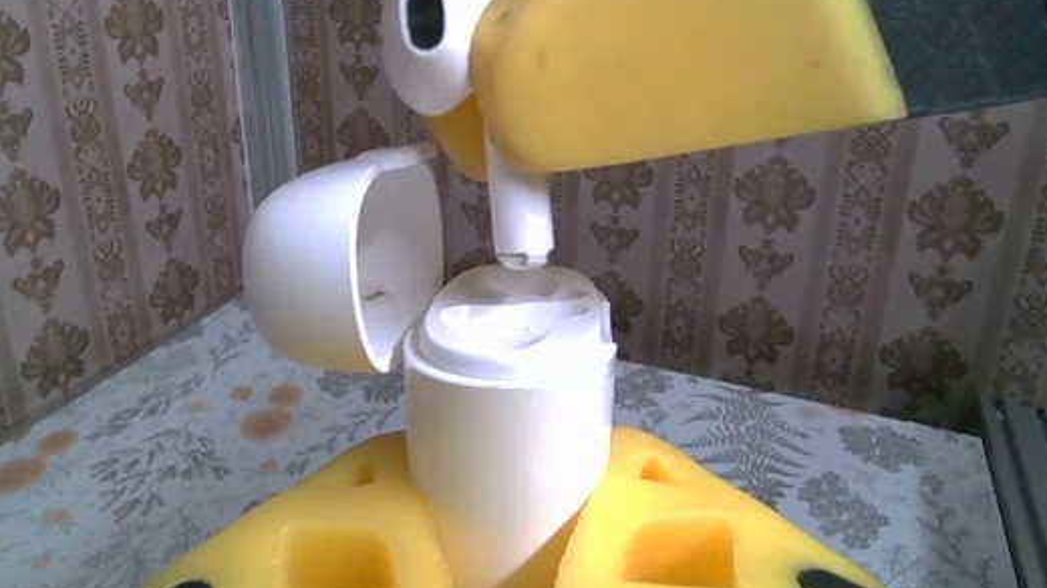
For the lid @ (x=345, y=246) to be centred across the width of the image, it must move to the right.
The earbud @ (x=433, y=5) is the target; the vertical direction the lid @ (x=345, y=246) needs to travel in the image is up.
